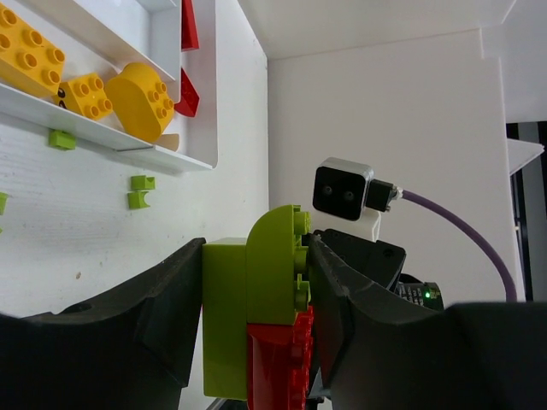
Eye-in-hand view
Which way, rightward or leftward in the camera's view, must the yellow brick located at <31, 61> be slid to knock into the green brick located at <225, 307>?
rightward

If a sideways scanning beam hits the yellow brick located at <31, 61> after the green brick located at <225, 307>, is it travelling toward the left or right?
left

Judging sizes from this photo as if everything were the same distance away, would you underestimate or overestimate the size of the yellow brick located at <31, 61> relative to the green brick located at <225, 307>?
underestimate

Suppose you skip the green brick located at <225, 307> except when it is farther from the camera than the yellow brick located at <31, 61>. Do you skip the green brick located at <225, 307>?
yes

